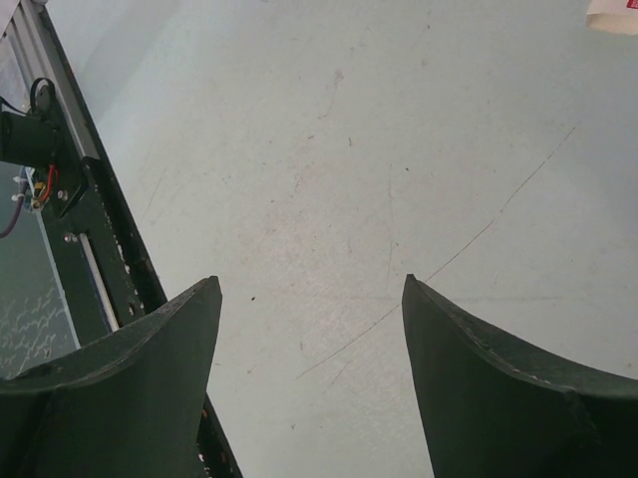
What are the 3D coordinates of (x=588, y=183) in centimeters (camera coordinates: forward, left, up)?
(24.6, -15.4, 3.2)

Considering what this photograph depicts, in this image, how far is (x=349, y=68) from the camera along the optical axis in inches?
13.37

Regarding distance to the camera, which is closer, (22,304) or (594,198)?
(594,198)

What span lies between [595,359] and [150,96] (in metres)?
0.48

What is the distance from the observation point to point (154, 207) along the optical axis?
17.93 inches

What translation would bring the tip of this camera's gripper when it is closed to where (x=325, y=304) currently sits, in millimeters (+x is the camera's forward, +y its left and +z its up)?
(183, -8, -33)

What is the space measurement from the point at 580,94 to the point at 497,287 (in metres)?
0.12

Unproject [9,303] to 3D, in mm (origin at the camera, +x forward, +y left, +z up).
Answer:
(606, 444, -92)

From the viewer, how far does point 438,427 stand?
10.9 centimetres

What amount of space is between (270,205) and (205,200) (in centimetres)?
8.1

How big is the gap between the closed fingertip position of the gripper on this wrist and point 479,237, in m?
0.17

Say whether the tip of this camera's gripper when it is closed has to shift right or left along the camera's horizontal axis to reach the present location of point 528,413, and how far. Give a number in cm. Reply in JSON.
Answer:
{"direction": "right", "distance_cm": 3.4}

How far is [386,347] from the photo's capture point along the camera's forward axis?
0.993 feet

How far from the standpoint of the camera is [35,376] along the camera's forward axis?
7.0 cm

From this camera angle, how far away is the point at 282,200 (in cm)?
36.3

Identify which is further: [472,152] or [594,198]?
[472,152]

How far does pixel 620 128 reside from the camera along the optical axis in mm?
240

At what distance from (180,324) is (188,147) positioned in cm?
36.3

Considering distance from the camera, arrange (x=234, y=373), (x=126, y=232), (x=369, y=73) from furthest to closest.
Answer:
(x=126, y=232) → (x=234, y=373) → (x=369, y=73)

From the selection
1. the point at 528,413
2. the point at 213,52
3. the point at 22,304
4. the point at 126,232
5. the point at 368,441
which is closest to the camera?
the point at 528,413

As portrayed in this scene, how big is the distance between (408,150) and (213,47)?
0.804ft

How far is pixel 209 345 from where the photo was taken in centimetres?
13.5

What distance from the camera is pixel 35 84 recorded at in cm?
57.0

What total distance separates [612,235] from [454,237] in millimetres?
87

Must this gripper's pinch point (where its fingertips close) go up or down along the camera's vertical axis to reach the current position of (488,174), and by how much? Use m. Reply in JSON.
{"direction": "up", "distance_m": 0.058}

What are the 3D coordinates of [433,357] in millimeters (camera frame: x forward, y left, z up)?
(112, -30, -31)

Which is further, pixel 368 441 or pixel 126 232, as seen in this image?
pixel 126 232
